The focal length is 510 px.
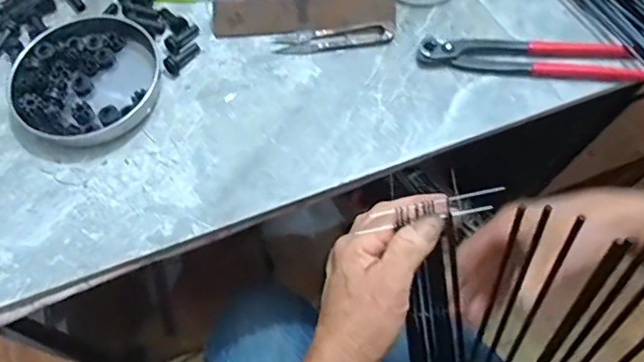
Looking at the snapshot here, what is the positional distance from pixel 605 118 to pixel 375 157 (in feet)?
2.272

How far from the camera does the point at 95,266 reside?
0.396 metres

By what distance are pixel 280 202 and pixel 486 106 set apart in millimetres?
210

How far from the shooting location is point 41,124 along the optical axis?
43.4 centimetres

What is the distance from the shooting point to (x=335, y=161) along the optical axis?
1.469 feet

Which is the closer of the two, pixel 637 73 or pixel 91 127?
pixel 91 127

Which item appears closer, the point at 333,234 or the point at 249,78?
the point at 249,78

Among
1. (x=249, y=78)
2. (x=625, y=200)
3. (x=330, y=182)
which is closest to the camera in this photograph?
(x=625, y=200)

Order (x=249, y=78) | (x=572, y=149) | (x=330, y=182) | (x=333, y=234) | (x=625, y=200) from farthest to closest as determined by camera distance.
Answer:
1. (x=333, y=234)
2. (x=572, y=149)
3. (x=249, y=78)
4. (x=330, y=182)
5. (x=625, y=200)

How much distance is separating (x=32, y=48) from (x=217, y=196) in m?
0.241

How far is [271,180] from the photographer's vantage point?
0.438m

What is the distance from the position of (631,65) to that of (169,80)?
434 mm

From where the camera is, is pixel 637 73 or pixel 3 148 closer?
pixel 3 148

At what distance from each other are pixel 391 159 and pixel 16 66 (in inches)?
14.25

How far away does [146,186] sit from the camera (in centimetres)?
42.8

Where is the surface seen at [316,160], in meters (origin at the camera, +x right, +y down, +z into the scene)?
(-0.007, -0.019, 0.448)

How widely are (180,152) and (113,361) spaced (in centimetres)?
75.9

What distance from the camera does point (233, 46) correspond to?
50.5cm

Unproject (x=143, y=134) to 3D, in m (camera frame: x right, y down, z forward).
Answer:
(-0.166, -0.043, 0.451)

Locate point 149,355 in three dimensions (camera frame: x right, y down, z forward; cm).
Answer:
(-37.0, 36.9, 106.2)

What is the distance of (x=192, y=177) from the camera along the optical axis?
43.4 centimetres

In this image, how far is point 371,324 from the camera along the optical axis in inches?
12.79

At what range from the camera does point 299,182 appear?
0.438 metres
